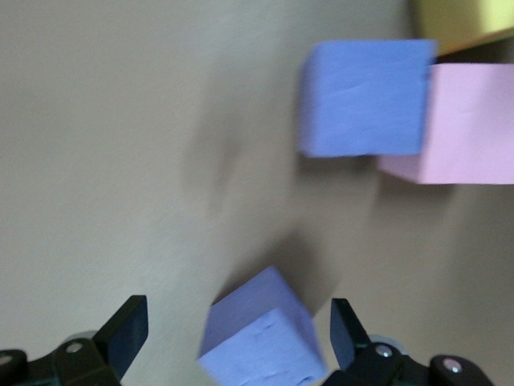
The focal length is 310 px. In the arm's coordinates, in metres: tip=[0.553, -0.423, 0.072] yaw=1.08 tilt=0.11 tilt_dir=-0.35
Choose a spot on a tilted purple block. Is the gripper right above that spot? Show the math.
Tilted purple block: pixel (260, 334)
Where the gripper would land: (244, 256)
Offset right in the image ≈ 0.011 m
Offset up in the image ≈ -0.026 m
Image right, in the arm's axes = (cos(yaw), sin(yaw)) = (cos(1.08), sin(1.08)) = (0.471, 0.882)
Image up, in the arm's axes = (-sin(yaw), cos(yaw)) = (-0.882, 0.471)
Move = offset right * image right + offset up * image up = 0.011 * (0.471, 0.882) + (-0.026) * (-0.882, 0.471) = (0.028, -0.003) m
New position = tip + move = (0.553, -0.423) + (0.028, -0.003) = (0.581, -0.426) m
Distance to move = sqrt(0.028^2 + (-0.003)^2) = 0.028 m
Lined up (within 0.02 m)? 0.028 >= 0.02, so no
